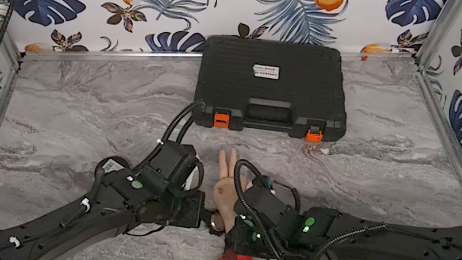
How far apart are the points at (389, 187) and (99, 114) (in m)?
0.727
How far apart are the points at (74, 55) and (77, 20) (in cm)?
13.9
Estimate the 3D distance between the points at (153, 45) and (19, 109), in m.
0.412
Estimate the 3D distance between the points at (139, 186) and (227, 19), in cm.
69.7
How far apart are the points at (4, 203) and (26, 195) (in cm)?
4.9
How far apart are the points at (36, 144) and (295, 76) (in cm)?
66.9
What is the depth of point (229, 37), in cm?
121.7
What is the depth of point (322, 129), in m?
1.021
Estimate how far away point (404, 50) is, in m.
1.286
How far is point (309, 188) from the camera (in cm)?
98.2
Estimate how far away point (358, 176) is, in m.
1.005
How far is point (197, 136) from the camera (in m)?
1.068
